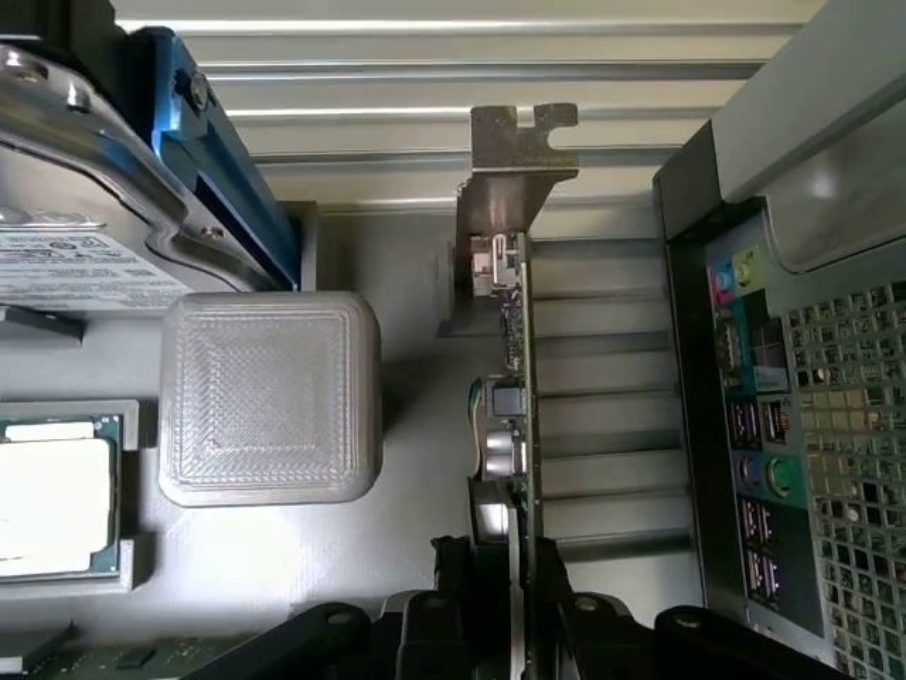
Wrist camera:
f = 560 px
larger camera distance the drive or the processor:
processor
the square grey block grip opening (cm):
3
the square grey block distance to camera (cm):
7
